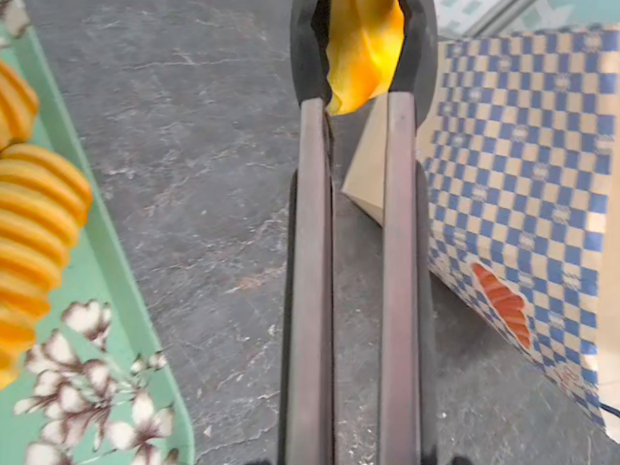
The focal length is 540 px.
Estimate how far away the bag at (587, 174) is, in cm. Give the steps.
Physical size ≈ 28.5 cm
Edges: (573, 30), (614, 438)
Size in the image = √((614 - 573)² + (438 - 30)²) = 410 px
Depth = focal length · physical size / size in the image = 540 · 28.5 / 410 = 37.5 cm
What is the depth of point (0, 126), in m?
0.334
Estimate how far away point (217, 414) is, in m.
0.376
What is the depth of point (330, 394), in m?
0.093
